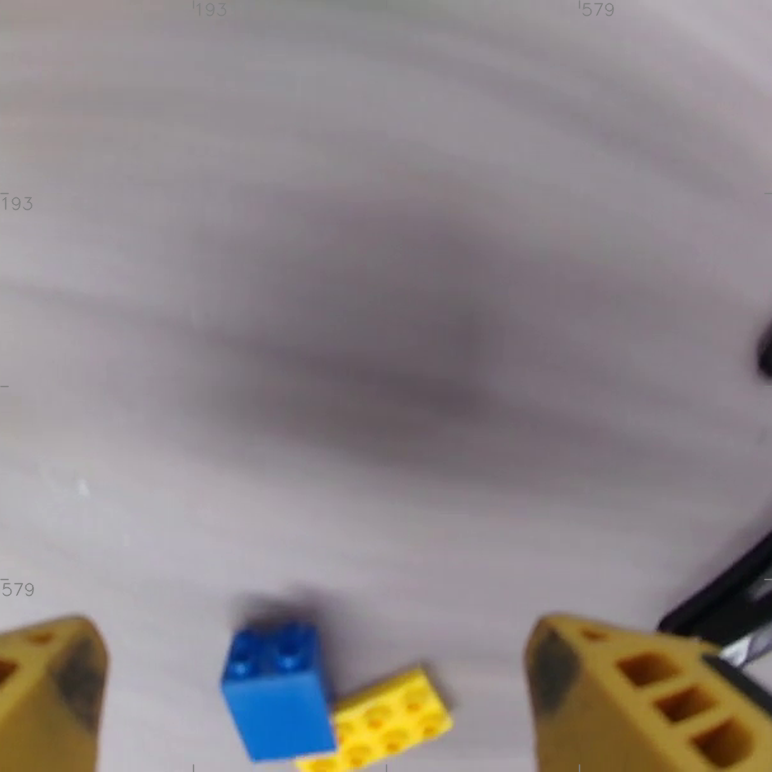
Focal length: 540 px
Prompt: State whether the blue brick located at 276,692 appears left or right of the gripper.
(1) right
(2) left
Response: 2

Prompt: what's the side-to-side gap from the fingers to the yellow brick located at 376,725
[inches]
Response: 0.7 inches right.

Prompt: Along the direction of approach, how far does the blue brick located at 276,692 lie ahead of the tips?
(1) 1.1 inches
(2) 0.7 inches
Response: 1

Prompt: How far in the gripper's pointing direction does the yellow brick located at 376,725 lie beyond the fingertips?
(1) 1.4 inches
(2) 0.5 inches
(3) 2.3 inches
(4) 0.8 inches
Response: 1

